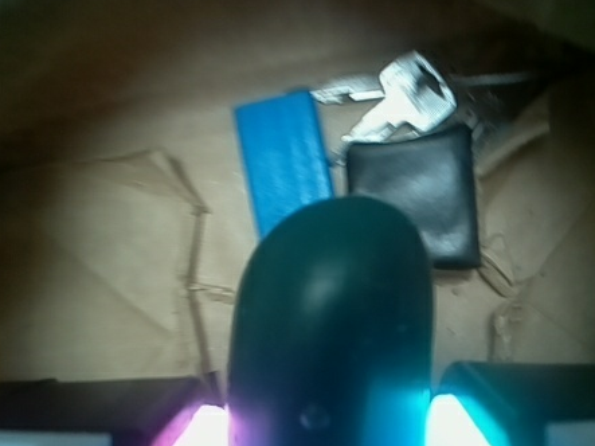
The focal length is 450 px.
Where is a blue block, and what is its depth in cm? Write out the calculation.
Pixel: (285, 163)
Endpoints: (245, 172), (325, 154)
Apparent size = √((325 − 245)² + (172 − 154)²) = 82 px
True size ≈ 2.9 cm
Distance = focal length × true size ÷ apparent size = 450 × 2.9 ÷ 82 = 15.9 cm
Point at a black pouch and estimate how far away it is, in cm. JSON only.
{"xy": [423, 176], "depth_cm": 14.3}
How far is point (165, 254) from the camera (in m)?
0.172
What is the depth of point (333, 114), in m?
0.163
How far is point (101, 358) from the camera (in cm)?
17.2
